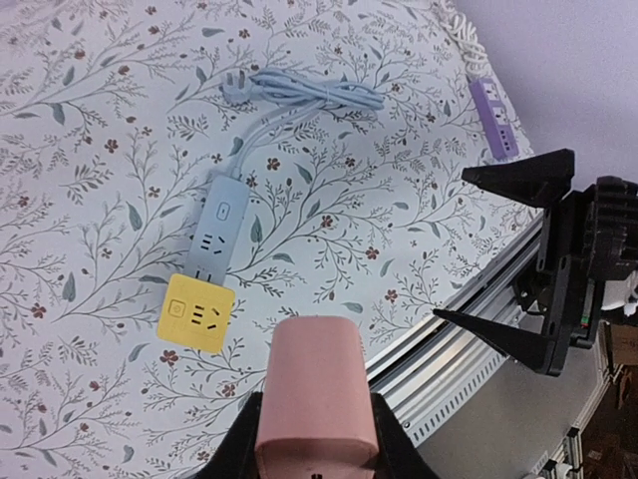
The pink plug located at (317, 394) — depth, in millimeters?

73 mm.

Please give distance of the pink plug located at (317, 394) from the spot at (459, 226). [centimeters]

48.3 cm.

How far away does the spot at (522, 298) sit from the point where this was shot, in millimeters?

527 mm.

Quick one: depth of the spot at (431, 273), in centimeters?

46.7 cm.

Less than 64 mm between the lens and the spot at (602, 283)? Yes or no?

No.

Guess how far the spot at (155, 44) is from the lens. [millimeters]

366 mm.

